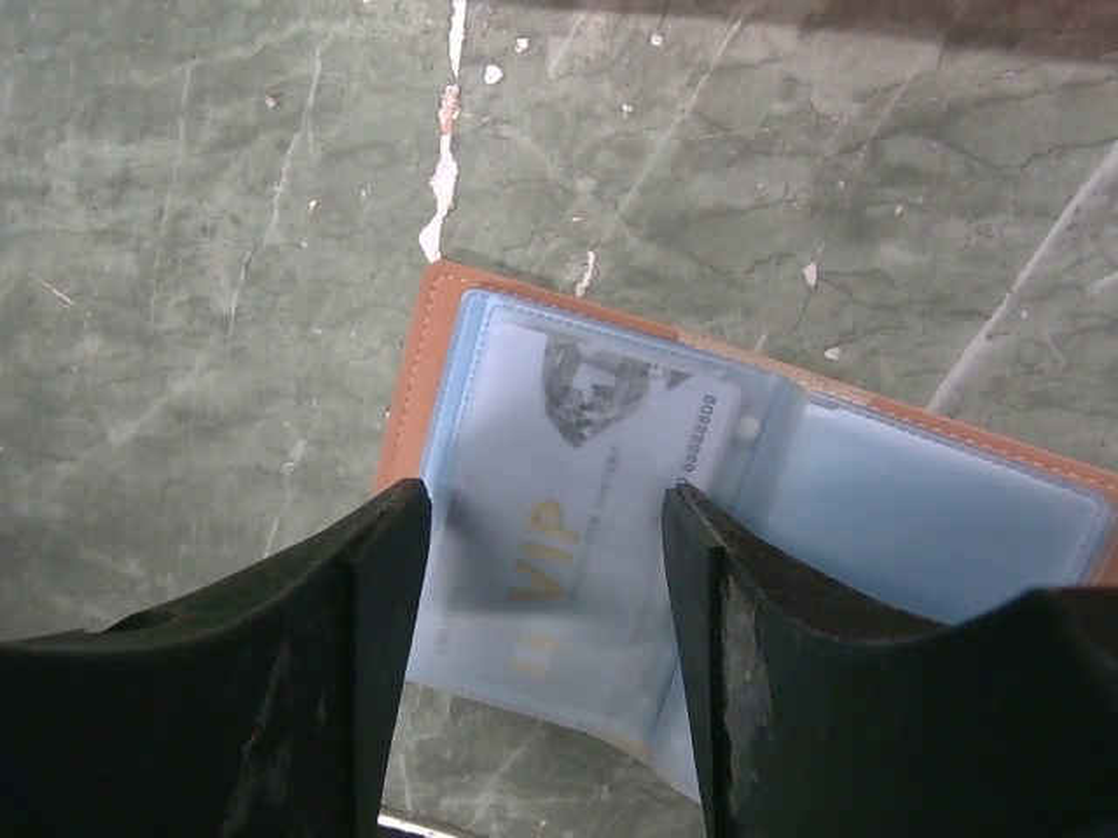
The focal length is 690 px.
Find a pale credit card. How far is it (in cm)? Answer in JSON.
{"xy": [577, 432], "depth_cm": 15.2}
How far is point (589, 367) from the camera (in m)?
0.151
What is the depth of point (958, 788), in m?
0.044
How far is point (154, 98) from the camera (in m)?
0.165
